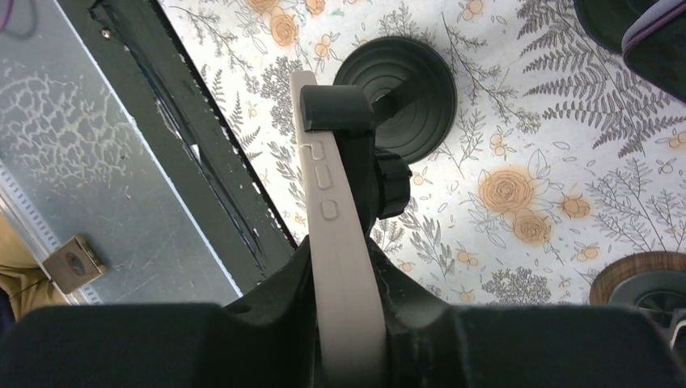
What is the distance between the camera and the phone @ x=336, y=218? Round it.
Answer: Roughly 3 inches from the viewpoint.
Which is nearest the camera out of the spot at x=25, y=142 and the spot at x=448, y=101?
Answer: The spot at x=448, y=101 sits closer.
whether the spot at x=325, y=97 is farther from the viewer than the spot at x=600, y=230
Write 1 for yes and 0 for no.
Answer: 0
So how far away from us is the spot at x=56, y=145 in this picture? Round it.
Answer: The depth is 20 inches.
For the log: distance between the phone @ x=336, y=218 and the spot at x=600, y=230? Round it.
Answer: Around 12 inches.
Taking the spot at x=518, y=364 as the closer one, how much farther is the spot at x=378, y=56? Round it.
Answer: The gap is 10 inches.
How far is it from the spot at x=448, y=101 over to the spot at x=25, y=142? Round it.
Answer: Somewhere around 25 inches.
